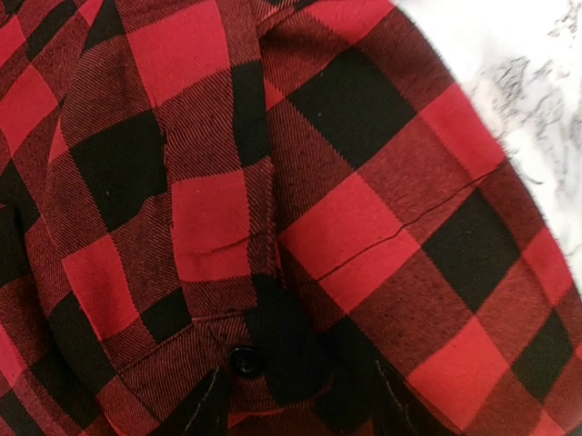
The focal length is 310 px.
camera depth of the point at 450,405 (centimetres) ... 10
depth to the point at 549,153 (centimetres) ... 12
the point at 338,307 distance to camera (centimetres) ... 11
farther one between the point at 274,262 and the point at 560,171 ... point at 560,171
camera depth of the point at 166,128 (centimetres) ... 10
